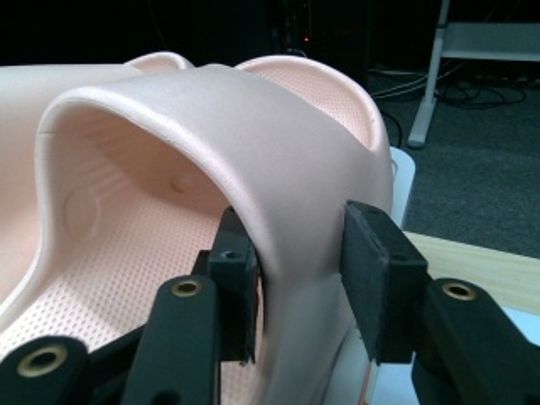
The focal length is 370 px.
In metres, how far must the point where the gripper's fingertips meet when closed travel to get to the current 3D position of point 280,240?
0.028

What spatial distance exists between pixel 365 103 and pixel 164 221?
0.383 ft

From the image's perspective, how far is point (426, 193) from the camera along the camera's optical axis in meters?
1.407

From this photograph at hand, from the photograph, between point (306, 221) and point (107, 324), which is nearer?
point (306, 221)

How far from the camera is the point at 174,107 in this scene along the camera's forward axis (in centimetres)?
9.1

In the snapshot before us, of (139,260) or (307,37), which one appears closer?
(139,260)

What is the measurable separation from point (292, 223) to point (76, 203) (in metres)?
0.104

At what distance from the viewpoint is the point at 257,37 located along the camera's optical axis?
1476 mm

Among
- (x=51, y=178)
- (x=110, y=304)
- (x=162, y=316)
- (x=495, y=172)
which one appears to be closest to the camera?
(x=162, y=316)

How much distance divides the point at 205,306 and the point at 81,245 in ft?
0.384

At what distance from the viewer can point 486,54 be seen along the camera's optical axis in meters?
1.615

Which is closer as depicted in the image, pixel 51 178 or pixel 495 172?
pixel 51 178

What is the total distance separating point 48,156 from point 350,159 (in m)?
0.106

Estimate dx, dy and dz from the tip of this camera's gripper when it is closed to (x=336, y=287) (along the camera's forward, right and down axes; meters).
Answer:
(0.001, 0.013, 0.020)

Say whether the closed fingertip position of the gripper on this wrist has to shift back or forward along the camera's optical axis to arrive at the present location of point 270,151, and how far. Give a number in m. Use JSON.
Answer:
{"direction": "back", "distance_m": 0.019}

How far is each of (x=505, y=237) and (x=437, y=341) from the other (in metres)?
1.382

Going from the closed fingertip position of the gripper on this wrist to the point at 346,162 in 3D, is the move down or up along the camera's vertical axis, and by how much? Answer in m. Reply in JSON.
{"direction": "up", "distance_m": 0.021}

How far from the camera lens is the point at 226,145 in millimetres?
84

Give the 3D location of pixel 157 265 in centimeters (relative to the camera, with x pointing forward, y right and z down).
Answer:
(17.0, -5.2, 2.9)

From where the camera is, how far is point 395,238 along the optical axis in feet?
0.270

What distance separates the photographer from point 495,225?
1.255 meters

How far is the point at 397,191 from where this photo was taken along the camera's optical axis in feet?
0.614

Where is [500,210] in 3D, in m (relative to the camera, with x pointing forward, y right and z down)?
(1.298, 0.812, 0.027)

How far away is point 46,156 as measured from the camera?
4.73 inches

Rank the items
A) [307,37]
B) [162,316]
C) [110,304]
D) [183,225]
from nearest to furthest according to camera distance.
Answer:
[162,316]
[110,304]
[183,225]
[307,37]

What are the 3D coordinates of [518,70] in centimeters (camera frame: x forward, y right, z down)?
(186.9, 126.5, -67.4)

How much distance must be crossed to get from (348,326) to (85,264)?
0.114 m
